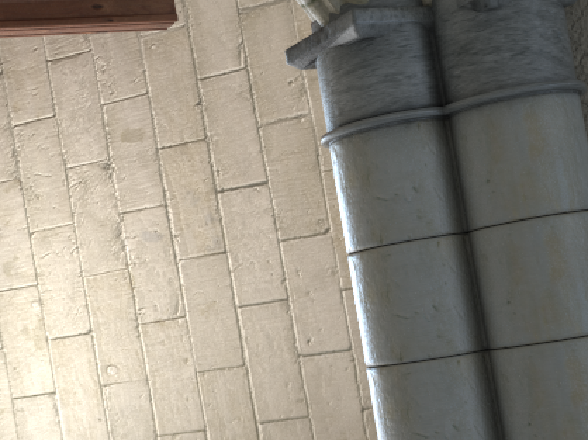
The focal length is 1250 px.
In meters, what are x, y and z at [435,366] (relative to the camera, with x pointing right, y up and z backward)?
(0.27, -0.28, -2.42)

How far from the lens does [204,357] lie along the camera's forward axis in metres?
7.28

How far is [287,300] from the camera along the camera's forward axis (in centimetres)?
716

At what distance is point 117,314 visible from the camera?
743 cm

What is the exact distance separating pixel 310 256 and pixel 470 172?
471 centimetres

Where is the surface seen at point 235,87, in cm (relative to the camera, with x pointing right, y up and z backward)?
(-34, 76, -730)

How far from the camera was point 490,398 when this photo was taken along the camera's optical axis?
245 centimetres

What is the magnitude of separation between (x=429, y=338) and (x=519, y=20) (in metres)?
0.62

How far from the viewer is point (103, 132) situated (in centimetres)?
751

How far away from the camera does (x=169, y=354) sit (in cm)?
733

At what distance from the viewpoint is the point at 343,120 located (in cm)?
250

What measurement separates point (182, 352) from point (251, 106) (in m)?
1.49

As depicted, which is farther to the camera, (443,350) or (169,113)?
(169,113)

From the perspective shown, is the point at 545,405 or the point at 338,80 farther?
the point at 338,80

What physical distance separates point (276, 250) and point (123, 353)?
3.73 ft

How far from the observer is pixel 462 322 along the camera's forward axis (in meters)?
2.44

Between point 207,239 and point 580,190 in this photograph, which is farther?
point 207,239

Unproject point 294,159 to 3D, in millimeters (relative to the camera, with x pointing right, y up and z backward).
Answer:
(0, 341, -7183)

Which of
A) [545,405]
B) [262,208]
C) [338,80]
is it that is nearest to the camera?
[545,405]

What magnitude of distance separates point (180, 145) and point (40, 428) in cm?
195

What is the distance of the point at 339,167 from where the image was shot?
99.7 inches

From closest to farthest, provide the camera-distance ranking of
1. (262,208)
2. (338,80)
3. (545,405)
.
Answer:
(545,405) → (338,80) → (262,208)

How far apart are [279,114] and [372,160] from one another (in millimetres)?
4783
